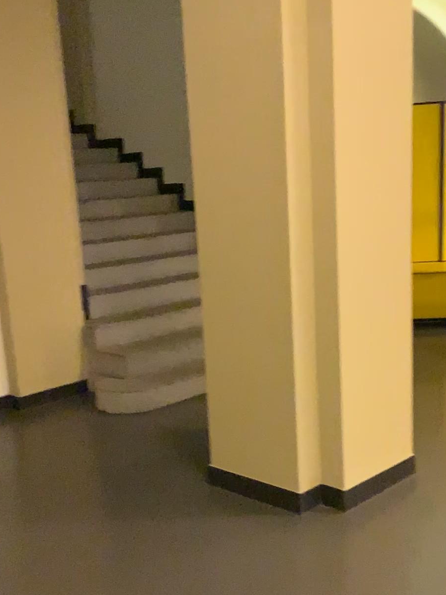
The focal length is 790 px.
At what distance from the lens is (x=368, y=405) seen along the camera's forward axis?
11.1 ft

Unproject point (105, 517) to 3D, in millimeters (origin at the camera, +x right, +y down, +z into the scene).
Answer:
(-502, 937, 3327)

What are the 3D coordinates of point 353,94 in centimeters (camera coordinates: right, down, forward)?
(52, -80, 318)

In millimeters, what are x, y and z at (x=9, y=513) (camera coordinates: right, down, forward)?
(-938, 947, 3427)

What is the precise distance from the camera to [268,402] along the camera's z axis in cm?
330

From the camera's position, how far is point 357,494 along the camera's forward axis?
3374 mm

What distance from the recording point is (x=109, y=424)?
465 centimetres

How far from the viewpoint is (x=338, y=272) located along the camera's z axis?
3214 mm

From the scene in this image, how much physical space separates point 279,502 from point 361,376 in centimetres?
65

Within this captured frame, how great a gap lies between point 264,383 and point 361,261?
2.13 feet

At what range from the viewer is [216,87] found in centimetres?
323

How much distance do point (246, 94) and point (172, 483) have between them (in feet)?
5.84

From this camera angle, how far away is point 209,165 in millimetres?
3329

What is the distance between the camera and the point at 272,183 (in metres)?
3.14

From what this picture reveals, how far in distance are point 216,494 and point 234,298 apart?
0.91 meters

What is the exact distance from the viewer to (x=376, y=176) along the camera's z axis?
3.29 meters
